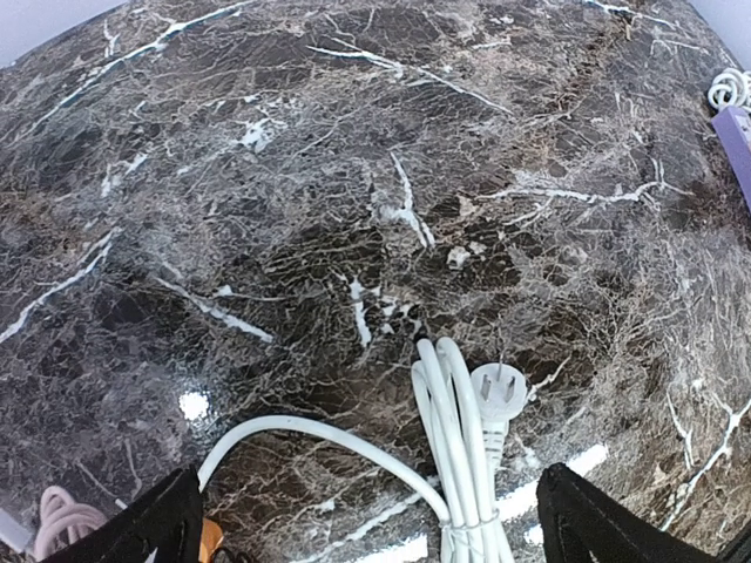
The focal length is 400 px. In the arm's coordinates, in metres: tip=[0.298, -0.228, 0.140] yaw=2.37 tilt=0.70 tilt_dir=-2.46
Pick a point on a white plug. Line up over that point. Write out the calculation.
White plug: pixel (499, 393)
Where the gripper would land: (354, 446)
Gap right in the picture ≈ 0.081 m
Gap up in the picture ≈ 0.024 m
Picture right, in the arm's axes = (cos(yaw), sin(yaw)) = (cos(2.37), sin(2.37)) = (-0.717, 0.697)
Picture up, in the arm's axes = (-sin(yaw), cos(yaw)) = (-0.697, -0.717)
Move = gap right · picture right + gap up · picture up = 0.081 · (-0.717, 0.697) + 0.024 · (-0.697, -0.717) = (-0.075, 0.039) m
New position = tip + move = (0.298, -0.228) + (-0.075, 0.039) = (0.223, -0.189) m
Length of the move = √((-0.075)² + 0.039²) = 0.085 m
Lined up to begin with (within 0.02 m)? 0.085 ≥ 0.02, so no
